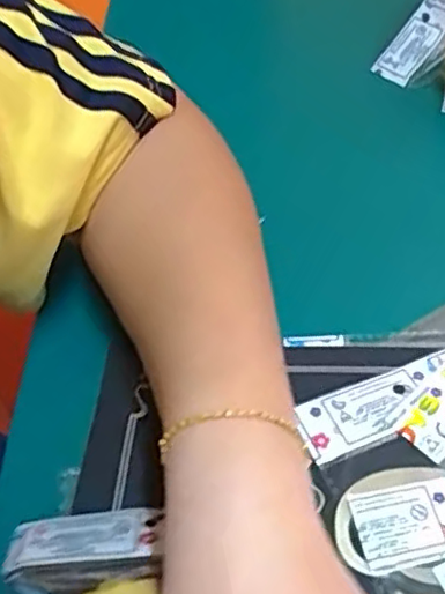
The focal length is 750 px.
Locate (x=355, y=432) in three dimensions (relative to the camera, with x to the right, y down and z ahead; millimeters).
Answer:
(57, 59, 319)

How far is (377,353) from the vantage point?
352 millimetres

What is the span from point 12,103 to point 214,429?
0.476 feet

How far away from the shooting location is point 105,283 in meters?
0.349

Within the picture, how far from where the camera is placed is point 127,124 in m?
0.319

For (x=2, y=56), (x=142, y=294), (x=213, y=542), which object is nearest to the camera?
(x=213, y=542)

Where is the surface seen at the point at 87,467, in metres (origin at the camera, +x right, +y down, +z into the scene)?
(-0.057, 0.072, 0.320)

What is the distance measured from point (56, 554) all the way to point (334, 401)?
130mm

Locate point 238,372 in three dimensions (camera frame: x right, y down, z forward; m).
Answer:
(0.006, 0.026, 0.259)

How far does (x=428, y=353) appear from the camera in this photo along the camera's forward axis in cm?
34.9

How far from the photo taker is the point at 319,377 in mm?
342

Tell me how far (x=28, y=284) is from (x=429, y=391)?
183 mm

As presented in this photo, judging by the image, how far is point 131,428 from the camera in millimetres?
330

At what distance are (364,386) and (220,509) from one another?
136mm

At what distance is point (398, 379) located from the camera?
33.8 centimetres

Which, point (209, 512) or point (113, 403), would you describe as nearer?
point (209, 512)

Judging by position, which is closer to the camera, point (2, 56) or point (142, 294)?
point (2, 56)

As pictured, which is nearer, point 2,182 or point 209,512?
point 209,512

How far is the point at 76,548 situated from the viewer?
279 millimetres

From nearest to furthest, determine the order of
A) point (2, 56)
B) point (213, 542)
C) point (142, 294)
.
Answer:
point (213, 542), point (2, 56), point (142, 294)

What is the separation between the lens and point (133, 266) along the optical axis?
1.076 feet

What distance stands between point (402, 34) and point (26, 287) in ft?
1.153

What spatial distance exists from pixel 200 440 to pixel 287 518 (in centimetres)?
3.5
